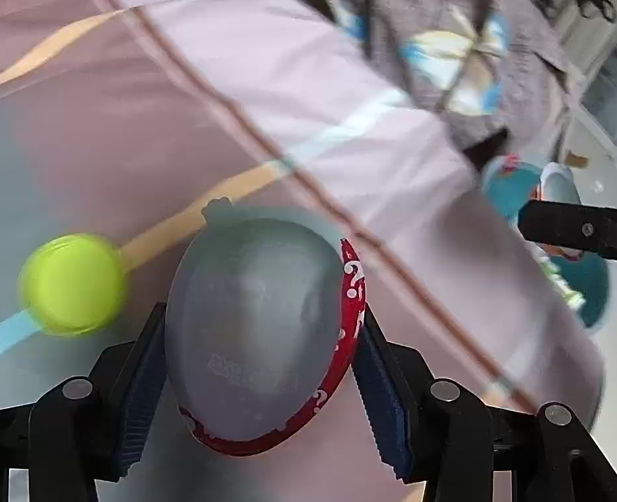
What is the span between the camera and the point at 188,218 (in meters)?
0.23

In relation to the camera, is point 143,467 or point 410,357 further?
point 143,467

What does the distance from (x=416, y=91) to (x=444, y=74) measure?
45 mm

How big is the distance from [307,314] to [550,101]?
0.59 meters

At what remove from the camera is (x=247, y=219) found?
11.8 centimetres

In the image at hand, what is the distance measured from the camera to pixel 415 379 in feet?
0.28

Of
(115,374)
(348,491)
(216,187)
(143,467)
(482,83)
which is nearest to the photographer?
(115,374)

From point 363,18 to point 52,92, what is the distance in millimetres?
406

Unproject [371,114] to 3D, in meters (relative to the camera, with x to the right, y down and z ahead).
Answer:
(0.050, -0.103, 0.296)

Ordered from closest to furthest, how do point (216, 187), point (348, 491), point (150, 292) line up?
point (348, 491), point (150, 292), point (216, 187)

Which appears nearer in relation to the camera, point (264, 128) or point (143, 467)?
point (143, 467)

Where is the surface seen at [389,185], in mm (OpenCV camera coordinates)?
(57, -45, 279)

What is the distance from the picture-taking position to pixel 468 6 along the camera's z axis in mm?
473

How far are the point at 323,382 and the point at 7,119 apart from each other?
0.28m

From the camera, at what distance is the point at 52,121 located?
0.758 feet

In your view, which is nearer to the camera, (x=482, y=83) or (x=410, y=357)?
(x=410, y=357)

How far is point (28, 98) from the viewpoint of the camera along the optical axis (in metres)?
0.23

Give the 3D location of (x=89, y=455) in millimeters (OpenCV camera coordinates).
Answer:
(-38, 39, 60)

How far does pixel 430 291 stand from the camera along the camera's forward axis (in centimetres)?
24.4

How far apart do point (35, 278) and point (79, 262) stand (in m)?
0.03

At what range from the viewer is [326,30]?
0.990 ft

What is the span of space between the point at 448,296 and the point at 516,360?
6.7cm

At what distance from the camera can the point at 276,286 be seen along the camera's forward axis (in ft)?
0.37
